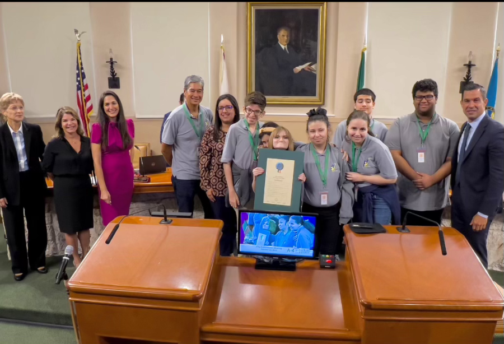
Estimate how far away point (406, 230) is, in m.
1.595
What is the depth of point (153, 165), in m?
3.998
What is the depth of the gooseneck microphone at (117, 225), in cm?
173.7
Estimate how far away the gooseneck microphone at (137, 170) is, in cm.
392.8
